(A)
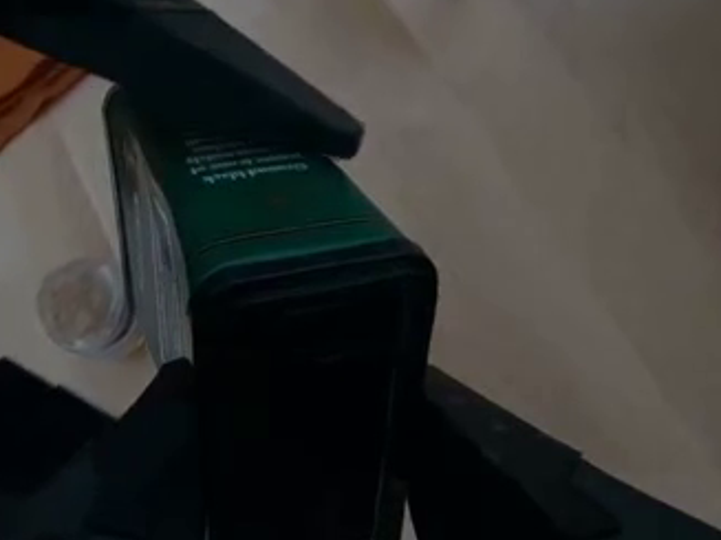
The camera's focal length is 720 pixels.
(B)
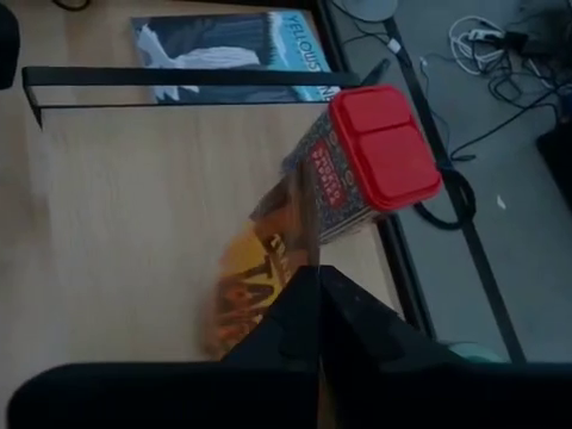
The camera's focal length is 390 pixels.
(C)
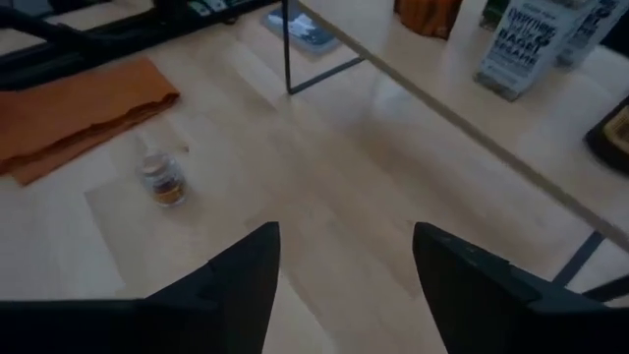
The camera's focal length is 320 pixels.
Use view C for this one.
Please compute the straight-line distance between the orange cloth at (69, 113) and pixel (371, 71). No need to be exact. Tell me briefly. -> Approximately 0.44 m.
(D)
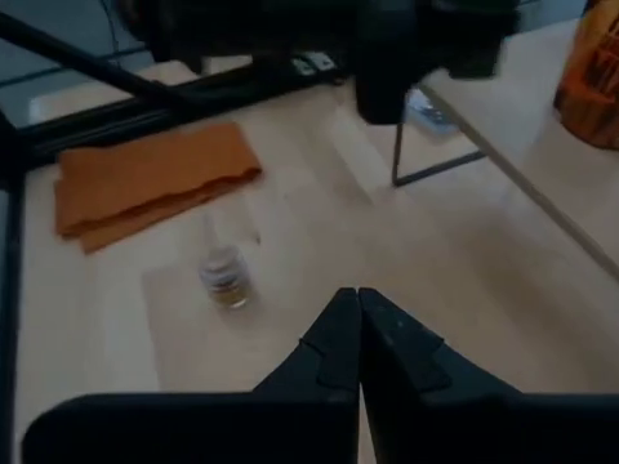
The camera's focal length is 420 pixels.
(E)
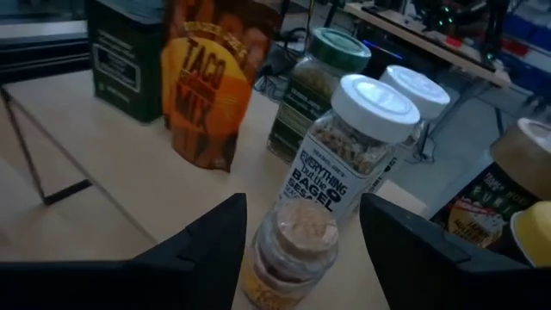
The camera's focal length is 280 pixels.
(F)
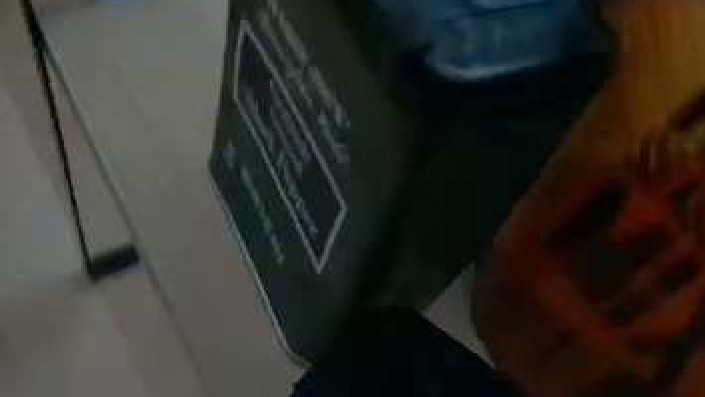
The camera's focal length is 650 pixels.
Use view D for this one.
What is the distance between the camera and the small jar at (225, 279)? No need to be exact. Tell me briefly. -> 0.36 m, roughly.
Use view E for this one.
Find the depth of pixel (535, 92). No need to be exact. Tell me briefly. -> Its depth is about 3.29 m.
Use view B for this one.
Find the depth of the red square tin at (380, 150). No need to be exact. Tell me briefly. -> 0.19 m.
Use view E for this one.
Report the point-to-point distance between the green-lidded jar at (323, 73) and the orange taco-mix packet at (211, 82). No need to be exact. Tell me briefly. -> I'd say 0.08 m.
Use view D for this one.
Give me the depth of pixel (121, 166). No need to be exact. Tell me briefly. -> Maybe 0.52 m.
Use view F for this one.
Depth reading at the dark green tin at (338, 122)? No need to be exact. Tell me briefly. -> Roughly 0.09 m from the viewpoint.
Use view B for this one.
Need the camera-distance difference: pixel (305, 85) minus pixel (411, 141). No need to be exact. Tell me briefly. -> Something like 0.08 m.
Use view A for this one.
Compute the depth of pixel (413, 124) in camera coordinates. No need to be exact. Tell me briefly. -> Estimated at 0.32 m.
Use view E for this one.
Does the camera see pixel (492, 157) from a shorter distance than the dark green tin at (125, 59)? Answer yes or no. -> Yes
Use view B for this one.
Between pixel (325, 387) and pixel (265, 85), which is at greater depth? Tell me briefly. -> That would be pixel (265, 85).
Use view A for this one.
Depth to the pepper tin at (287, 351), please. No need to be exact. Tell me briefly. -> Its depth is about 0.09 m.
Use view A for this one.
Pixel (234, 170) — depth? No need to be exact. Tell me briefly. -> I'd say 0.10 m.
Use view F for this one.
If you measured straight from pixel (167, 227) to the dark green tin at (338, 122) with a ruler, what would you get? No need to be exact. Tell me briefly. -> Approximately 0.07 m.
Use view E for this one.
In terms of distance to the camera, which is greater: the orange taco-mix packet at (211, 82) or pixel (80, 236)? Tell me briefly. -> Looks like pixel (80, 236).
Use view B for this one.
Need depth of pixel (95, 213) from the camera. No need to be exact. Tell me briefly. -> Roughly 0.21 m from the viewpoint.
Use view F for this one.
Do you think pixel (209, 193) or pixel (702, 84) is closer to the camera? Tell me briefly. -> Should be pixel (702, 84).
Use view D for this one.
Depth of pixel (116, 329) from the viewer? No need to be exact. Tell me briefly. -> Somewhere near 0.39 m.
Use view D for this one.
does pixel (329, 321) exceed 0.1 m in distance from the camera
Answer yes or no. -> No
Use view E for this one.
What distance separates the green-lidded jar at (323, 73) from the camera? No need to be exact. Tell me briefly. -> I'd say 0.19 m.
